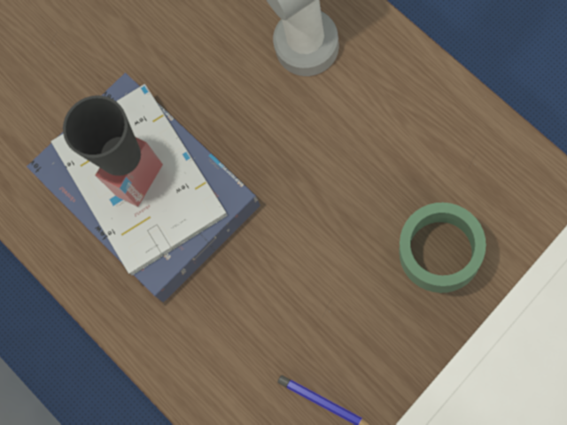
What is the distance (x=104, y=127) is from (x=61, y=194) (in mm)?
167

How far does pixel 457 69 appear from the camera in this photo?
125.5 cm

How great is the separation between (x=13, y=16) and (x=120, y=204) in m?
0.34

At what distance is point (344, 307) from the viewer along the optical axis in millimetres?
1194

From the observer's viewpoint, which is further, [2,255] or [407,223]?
[2,255]

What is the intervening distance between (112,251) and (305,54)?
34.3 cm

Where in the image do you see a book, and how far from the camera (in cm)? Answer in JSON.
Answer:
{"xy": [166, 200], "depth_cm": 118.4}

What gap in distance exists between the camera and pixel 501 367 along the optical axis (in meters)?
0.65

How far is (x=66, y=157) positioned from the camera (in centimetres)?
121.1

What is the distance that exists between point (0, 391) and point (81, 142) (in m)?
0.97

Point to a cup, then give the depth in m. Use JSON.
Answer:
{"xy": [101, 134], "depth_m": 1.093}

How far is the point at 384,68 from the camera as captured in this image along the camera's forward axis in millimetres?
1265

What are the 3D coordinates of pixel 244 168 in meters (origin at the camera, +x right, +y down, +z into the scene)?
(-0.049, -0.056, 1.251)

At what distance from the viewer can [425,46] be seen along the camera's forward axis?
126.7 centimetres

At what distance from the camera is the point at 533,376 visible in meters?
0.65

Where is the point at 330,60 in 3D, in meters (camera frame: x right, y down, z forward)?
(0.059, -0.193, 1.254)

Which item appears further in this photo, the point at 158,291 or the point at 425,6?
the point at 425,6

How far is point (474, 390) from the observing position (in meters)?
0.65

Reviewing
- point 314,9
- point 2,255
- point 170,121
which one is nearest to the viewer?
point 314,9
